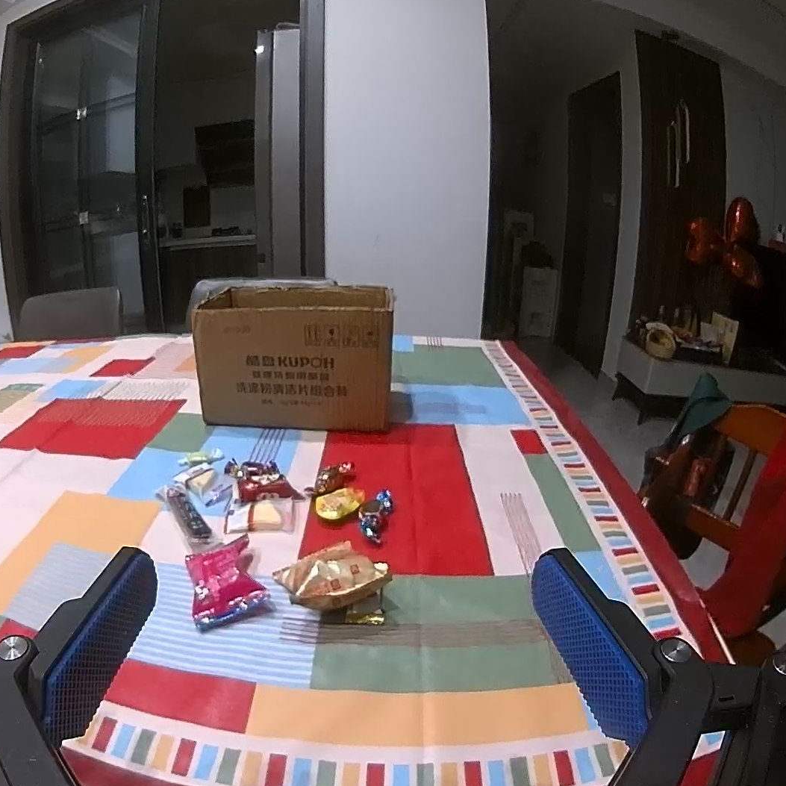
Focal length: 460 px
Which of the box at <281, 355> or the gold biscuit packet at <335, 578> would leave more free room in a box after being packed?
the gold biscuit packet
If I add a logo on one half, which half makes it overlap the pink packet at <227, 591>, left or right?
left
